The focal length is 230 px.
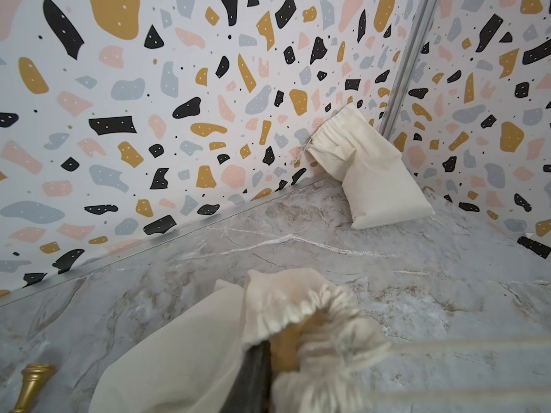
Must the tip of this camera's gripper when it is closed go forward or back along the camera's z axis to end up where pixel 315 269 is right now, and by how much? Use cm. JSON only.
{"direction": "forward", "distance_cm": 31.8}

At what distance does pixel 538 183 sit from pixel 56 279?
93.0 centimetres

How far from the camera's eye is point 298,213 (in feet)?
1.694

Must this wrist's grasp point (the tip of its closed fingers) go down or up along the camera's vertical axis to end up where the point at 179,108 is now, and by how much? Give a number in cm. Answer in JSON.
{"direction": "up", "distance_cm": 19.9}

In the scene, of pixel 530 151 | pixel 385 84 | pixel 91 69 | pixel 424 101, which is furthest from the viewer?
pixel 385 84

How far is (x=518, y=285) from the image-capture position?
0.400 meters

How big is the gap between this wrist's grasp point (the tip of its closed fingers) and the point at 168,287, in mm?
344

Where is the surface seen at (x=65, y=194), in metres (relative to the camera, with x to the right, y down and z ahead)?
(-0.300, -0.015, 0.347)

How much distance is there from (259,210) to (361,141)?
279 mm

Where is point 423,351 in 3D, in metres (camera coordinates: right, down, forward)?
(0.214, 0.196, 0.317)

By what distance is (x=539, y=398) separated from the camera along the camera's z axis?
0.279 m

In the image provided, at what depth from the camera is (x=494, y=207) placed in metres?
0.542

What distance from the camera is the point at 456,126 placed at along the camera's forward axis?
0.556 metres

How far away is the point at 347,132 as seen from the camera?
54.6cm

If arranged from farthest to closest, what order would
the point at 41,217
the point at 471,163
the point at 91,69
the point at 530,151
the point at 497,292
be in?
the point at 471,163 → the point at 530,151 → the point at 497,292 → the point at 41,217 → the point at 91,69

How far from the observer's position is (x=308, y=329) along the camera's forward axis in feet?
0.272

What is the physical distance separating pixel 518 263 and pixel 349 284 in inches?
14.26

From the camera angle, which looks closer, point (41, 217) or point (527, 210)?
point (41, 217)

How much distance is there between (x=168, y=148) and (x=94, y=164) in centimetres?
10.3

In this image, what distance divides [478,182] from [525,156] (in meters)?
0.097

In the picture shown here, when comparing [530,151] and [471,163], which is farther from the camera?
[471,163]

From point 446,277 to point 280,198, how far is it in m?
0.362

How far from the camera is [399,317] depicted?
0.352 m

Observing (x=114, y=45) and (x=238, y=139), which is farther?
(x=238, y=139)

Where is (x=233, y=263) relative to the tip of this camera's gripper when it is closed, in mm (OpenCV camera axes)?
(-79, 43, 322)

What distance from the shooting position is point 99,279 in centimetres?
38.9

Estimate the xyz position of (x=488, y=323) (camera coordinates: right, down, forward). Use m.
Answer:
(0.341, 0.175, 0.348)
